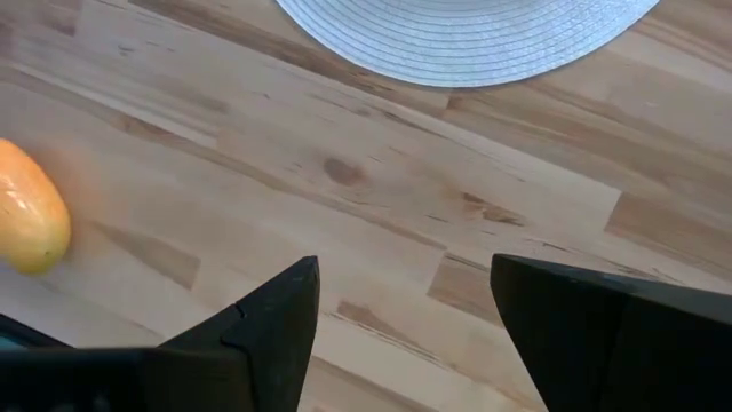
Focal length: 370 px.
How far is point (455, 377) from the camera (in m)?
0.302
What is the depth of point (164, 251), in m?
0.328
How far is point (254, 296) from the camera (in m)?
0.077
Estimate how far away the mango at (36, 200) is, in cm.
31.0
